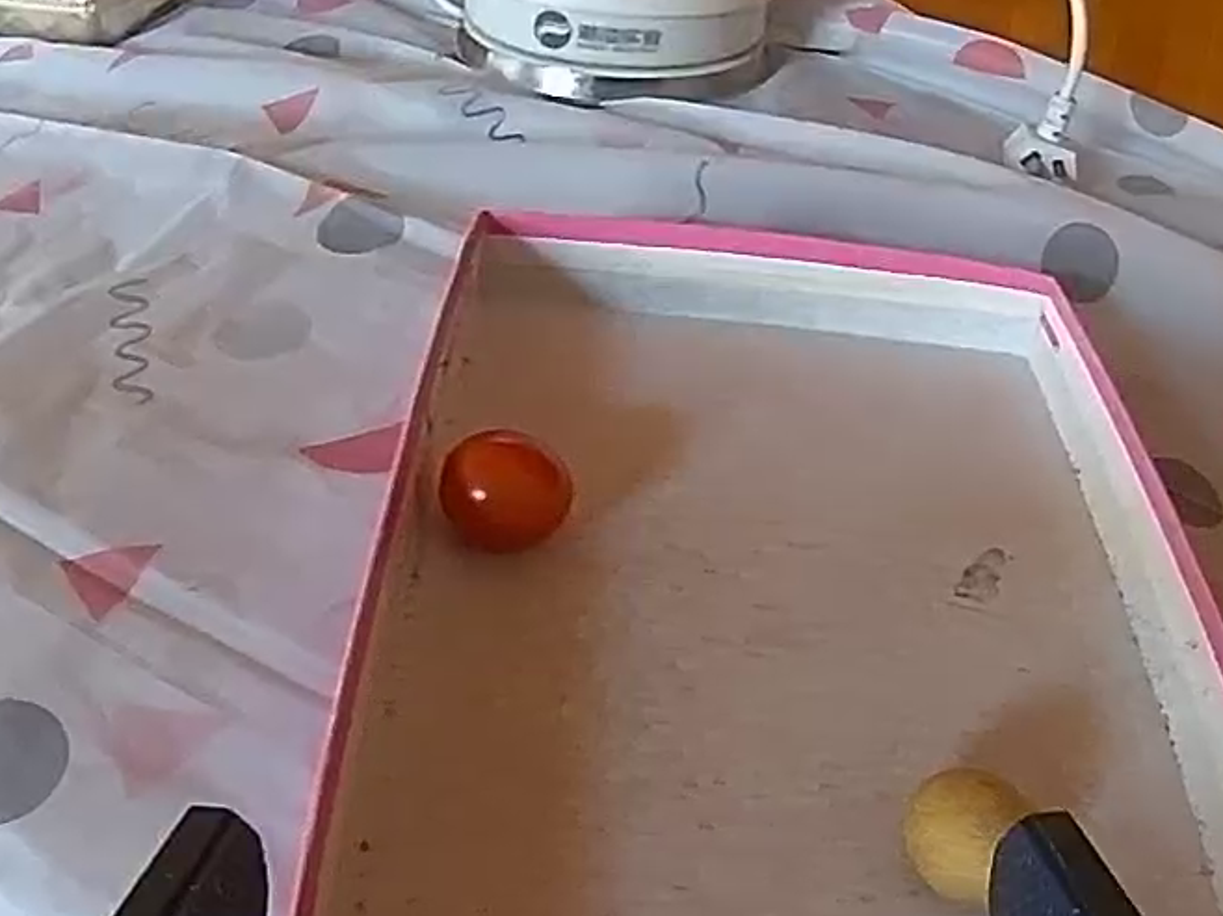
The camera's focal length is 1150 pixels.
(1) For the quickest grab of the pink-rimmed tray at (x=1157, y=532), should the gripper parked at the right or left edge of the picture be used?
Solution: right
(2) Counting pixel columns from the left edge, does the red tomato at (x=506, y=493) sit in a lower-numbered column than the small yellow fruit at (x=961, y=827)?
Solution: yes
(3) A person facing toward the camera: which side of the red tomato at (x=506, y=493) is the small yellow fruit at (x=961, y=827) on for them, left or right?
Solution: left
